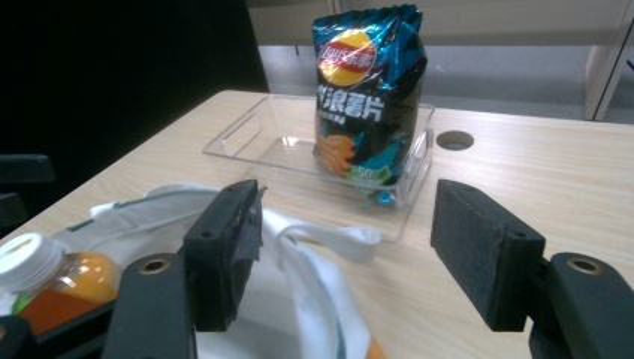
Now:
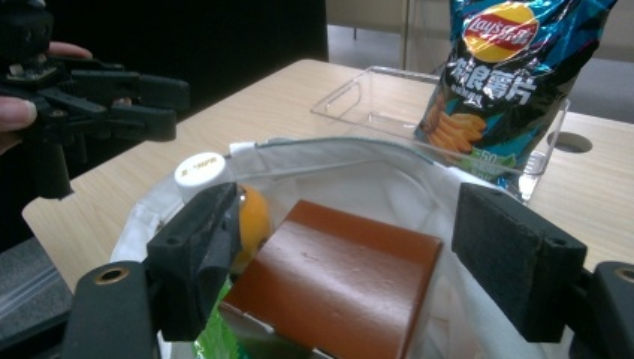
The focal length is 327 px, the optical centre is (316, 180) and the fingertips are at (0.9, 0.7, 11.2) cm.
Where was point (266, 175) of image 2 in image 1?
[137, 231]
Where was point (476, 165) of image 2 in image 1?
[357, 180]
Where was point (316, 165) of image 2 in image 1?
[175, 215]
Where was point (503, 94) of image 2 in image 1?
[360, 114]
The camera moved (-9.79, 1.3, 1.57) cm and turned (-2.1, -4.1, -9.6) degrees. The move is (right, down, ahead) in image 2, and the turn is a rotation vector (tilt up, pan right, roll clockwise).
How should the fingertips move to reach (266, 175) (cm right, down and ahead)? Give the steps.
Match in image 1: (137, 231)
Lens distortion: small
Without the rotation = (137, 231) rotated by (2.1, 4.1, 9.6) degrees = (162, 190)
Disparity in x = 162 - 266 = -104 px
Pixels from centre = 162 - 316 = -154 px
Depth = (focal length * move right - pixels from centre * move ahead) / disparity = (327 * (-9.79) - (-154) * 1.57) / (-104) = (-3201.33 - (-241.78)) / (-104) = -2959.55 / (-104) = 28.5 cm
Right of the camera = (x - centre x) * depth / focal length = (266 - 316) * 28.5 / 327 = -4.4 cm
Down from the camera = (y - centre y) * depth / focal length = (175 - 180) * 28.5 / 327 = -0.4 cm
From the fingertips = (right, down, depth) - fingertips = (-4.4, -0.4, 28.5) - (0.9, 0.7, 11.2) = (-5.3, -1.1, 17.3) cm
Between the fingers? no
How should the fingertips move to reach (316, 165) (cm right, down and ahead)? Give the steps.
Match in image 1: (175, 215)
Lens distortion: small
Without the rotation = (175, 215) rotated by (2.1, 4.1, 9.6) degrees = (199, 181)
Disparity in x = 199 - 316 = -117 px
Pixels from centre = 199 - 316 = -117 px
Depth = (focal length * move right - pixels from centre * move ahead) / disparity = (327 * (-9.79) - (-117) * 1.57) / (-117) = (-3201.33 - (-183.69)) / (-117) = -3017.64 / (-117) = 25.8 cm
Right of the camera = (x - centre x) * depth / focal length = (316 - 316) * 25.8 / 327 = 0.0 cm
Down from the camera = (y - centre y) * depth / focal length = (165 - 180) * 25.8 / 327 = -1.2 cm
From the fingertips = (right, down, depth) - fingertips = (0.0, -1.2, 25.8) - (0.9, 0.7, 11.2) = (-0.9, -1.9, 14.6) cm
Between the fingers? no
